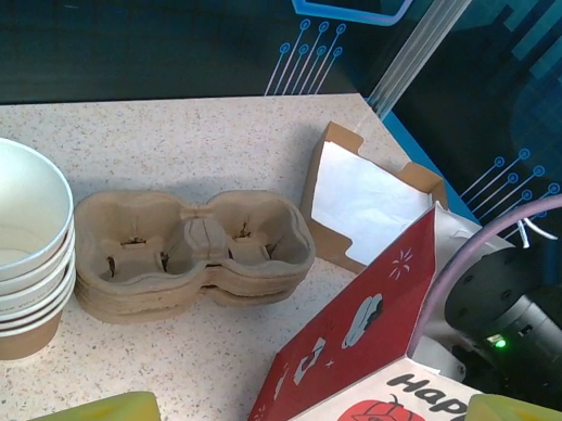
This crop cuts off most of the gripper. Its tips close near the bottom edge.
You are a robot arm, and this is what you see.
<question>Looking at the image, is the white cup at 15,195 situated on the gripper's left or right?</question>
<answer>Left</answer>
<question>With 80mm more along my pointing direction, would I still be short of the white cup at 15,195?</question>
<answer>Yes</answer>
